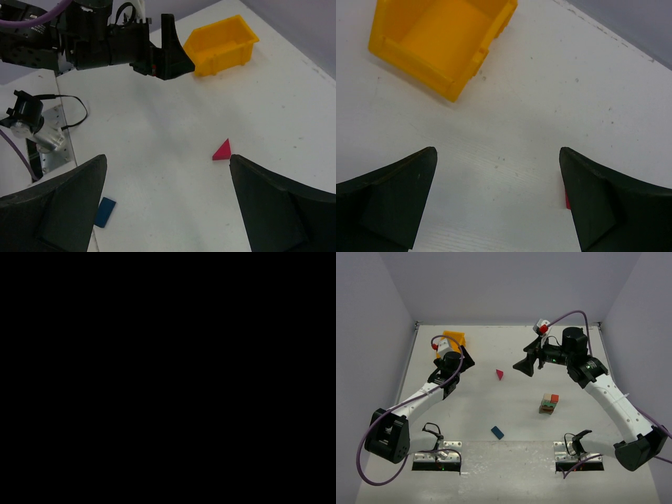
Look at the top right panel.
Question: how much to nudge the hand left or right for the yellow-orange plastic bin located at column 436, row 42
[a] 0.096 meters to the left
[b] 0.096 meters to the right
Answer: a

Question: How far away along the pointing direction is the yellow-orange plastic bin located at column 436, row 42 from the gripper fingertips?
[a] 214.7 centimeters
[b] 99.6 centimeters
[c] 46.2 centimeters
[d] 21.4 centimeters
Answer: d

